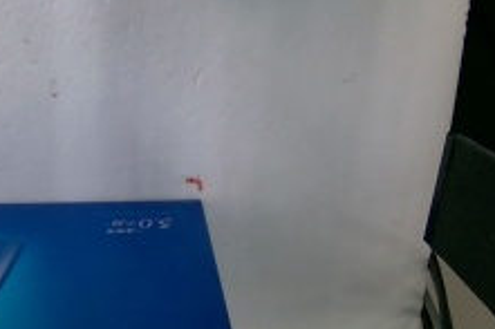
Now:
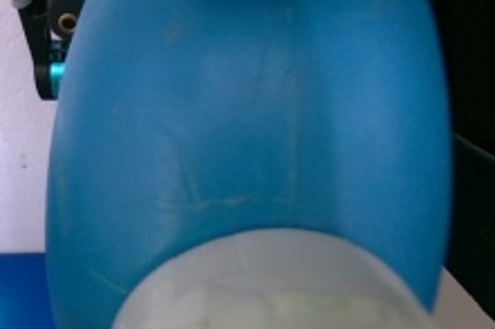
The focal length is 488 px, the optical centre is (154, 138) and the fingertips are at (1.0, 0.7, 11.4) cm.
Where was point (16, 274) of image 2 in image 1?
[45, 222]
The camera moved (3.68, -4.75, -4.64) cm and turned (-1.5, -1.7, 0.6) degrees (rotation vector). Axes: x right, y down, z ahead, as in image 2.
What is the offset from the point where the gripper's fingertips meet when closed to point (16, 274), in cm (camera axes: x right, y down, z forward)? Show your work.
Match in image 1: (45, 222)
Lens distortion: small
Without the rotation = (45, 222) rotated by (1.5, 1.7, -0.6) degrees = (61, 209)
Parallax in y = 209 - 274 = -65 px
Pixels from centre = 209 - 138 = 71 px
Depth = (focal length · move down - pixels from centre · move ahead) / parallax = (488 · (-4.75) - 71 · (-4.64)) / (-65) = (-2318 - (-329.44)) / (-65) = -1988.56 / (-65) = 30.6 cm
Right of the camera = (x - centre x) · depth / focal length = (16 - 154) · 30.6 / 488 = -8.7 cm
Down from the camera = (y - centre y) · depth / focal length = (274 - 138) · 30.6 / 488 = 8.5 cm
From the fingertips = (right, down, depth) - fingertips = (-8.7, 8.5, 30.6) - (1.0, 0.7, 11.4) = (-9.7, 7.8, 19.2) cm
Between the fingers? no
